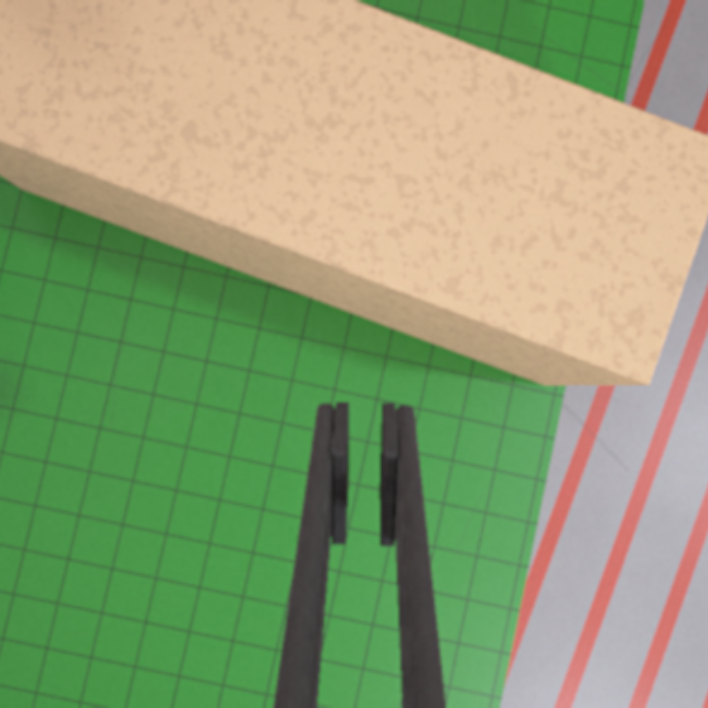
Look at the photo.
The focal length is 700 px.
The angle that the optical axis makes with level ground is 86 deg.
